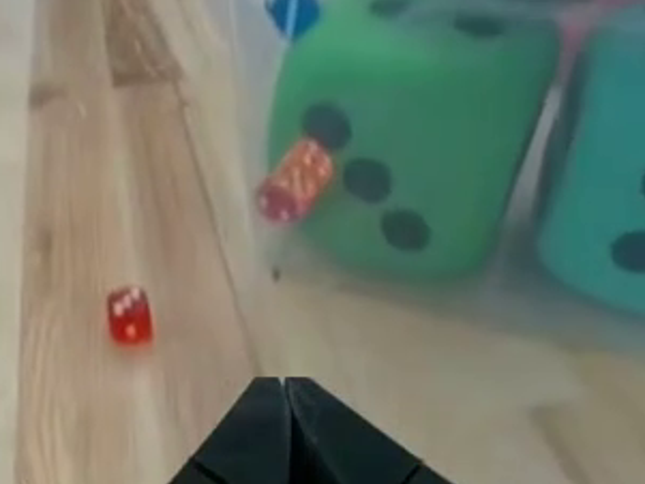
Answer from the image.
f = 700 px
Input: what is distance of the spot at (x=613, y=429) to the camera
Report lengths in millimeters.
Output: 220 mm
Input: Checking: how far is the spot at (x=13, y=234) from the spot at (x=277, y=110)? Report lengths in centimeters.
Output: 12.5 cm
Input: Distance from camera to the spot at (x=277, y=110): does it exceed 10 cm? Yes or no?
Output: Yes
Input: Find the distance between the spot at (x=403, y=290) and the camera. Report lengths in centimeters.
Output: 25.2 cm
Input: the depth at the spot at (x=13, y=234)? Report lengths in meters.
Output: 0.268 m
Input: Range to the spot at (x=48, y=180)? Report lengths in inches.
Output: 11.6 in
